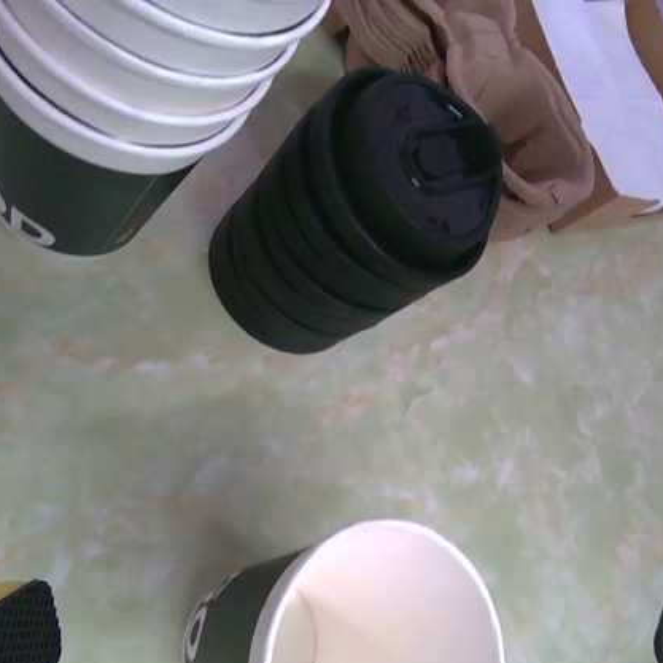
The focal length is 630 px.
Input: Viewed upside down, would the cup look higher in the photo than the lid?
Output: yes
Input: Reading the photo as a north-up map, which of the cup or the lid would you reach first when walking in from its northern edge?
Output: the lid
